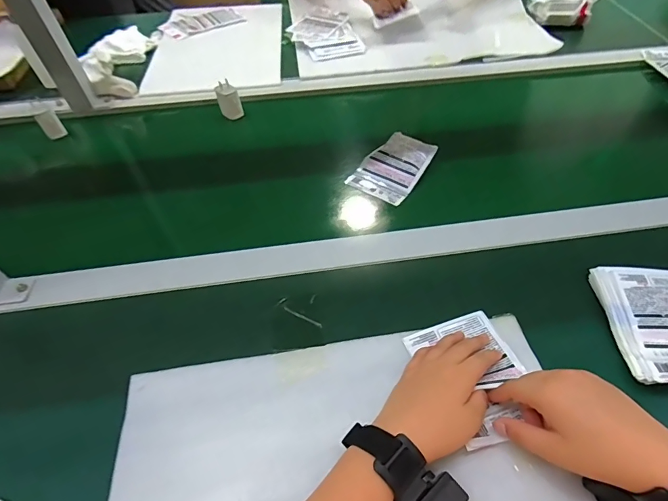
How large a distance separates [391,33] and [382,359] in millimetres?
786

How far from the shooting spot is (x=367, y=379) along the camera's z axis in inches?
16.14

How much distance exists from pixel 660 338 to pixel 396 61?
0.724m

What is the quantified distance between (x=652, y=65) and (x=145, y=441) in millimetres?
1037

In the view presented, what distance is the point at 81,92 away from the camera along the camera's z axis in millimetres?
830

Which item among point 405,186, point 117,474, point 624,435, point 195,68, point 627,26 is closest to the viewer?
point 624,435

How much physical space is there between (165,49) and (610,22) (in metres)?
1.079

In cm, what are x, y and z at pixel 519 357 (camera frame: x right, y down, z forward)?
(19.0, 11.0, 40.1)

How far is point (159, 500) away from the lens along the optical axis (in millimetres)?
356

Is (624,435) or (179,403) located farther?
(179,403)

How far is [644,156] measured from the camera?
3.609 ft

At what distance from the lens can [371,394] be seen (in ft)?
1.312

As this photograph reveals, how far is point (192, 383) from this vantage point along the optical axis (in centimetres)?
42.5

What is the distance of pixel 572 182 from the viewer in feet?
5.060

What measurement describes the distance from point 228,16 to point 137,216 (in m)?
0.516

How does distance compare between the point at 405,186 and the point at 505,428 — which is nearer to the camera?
the point at 505,428

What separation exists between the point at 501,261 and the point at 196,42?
81.8cm

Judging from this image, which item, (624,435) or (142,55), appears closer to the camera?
(624,435)

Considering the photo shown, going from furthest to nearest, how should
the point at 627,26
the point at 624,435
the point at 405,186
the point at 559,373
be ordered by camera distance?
the point at 627,26 → the point at 405,186 → the point at 559,373 → the point at 624,435

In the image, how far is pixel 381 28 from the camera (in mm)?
947

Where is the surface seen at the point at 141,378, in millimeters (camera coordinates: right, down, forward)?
(-188, 131, 435)

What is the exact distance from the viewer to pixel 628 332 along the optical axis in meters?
0.403

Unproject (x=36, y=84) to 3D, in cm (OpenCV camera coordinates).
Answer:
(-56.4, -31.1, 92.7)
